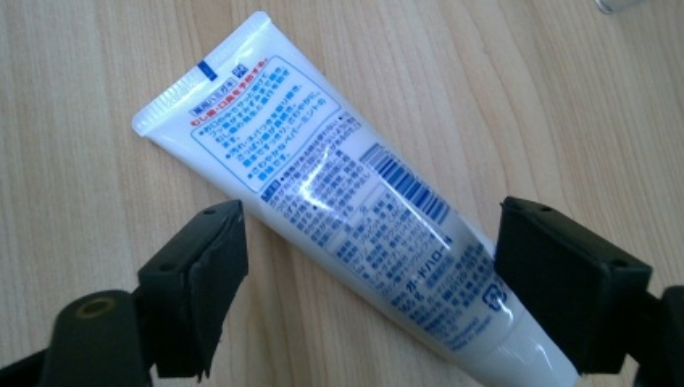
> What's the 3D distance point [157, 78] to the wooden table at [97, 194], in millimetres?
Somewhere around 46mm.
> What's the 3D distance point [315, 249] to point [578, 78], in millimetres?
Somewhere around 147mm.
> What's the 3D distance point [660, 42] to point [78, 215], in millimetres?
Somewhere around 267mm.
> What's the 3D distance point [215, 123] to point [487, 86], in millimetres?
Somewhere around 114mm.
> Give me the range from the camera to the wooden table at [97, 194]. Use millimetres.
Looks like 118mm.
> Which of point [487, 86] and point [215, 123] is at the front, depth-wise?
Point [215, 123], by the look of it.
